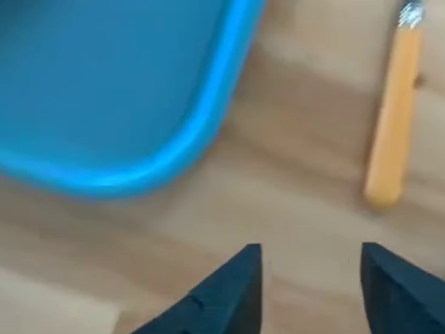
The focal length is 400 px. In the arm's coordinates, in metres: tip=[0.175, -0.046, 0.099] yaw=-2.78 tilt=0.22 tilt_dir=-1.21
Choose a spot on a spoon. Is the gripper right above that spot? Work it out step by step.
Spoon: pixel (396, 115)
Where the gripper would land: (295, 194)
Offset right in the image ~ 0.056 m
Offset up in the image ~ 0.045 m
Image right, in the arm's axes = (cos(yaw), sin(yaw)) = (cos(-2.78), sin(-2.78)) = (-0.935, -0.354)
Image up, in the arm's axes = (-sin(yaw), cos(yaw)) = (0.354, -0.935)
Move = offset right * image right + offset up * image up = 0.056 * (-0.935, -0.354) + 0.045 * (0.354, -0.935) = (-0.036, -0.062) m
New position = tip + move = (0.175, -0.046) + (-0.036, -0.062) = (0.139, -0.108) m
Distance to move = sqrt((-0.036)**2 + (-0.062)**2) = 0.072 m
Lined up (within 0.02 m)? 0.072 >= 0.02, so no
